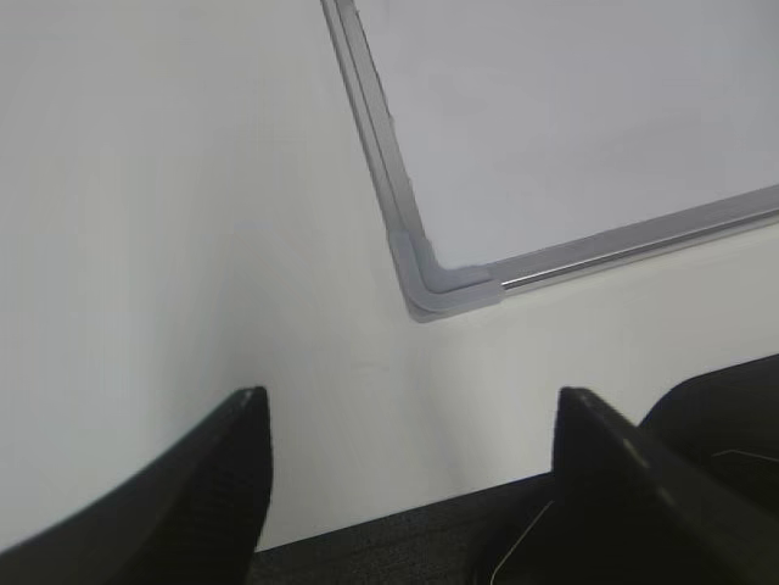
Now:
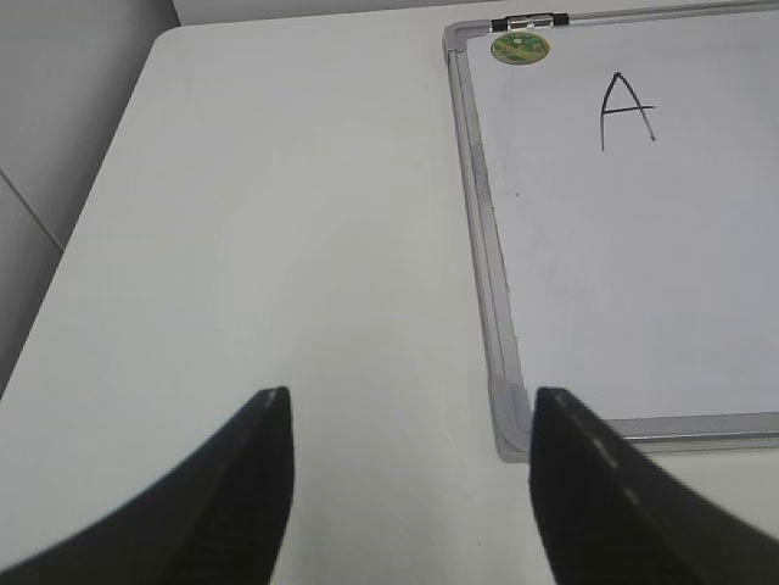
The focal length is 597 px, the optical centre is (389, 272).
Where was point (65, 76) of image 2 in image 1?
out of view
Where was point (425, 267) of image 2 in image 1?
[289, 107]
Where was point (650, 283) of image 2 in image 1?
[551, 76]
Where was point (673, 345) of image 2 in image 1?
[581, 149]
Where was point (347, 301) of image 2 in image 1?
[204, 172]
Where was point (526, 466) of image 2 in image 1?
[440, 322]
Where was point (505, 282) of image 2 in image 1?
[387, 108]
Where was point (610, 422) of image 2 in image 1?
[521, 254]
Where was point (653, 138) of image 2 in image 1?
out of view
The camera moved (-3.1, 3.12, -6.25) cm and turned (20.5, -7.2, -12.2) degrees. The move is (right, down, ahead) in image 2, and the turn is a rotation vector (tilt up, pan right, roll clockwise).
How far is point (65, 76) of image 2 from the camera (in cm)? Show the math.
In image 1: out of view, so can't triangulate
Depth ≈ 55.4 cm
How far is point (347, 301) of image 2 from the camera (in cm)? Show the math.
In image 1: (204, 172)
Lens distortion: small
Corrected for the turn = (204, 172) rotated by (-20.5, 7.2, 12.2) degrees = (286, 358)
Shift in x = 286 - 347 = -61 px
Pixels from centre = 286 - 389 = -103 px
Depth = (focal length * move right - pixels from centre * move ahead) / shift = (597 * (-3.1) - (-103) * (-6.25)) / (-61) = (-1850.7 - 643.75) / (-61) = -2494.45 / (-61) = 40.9 cm
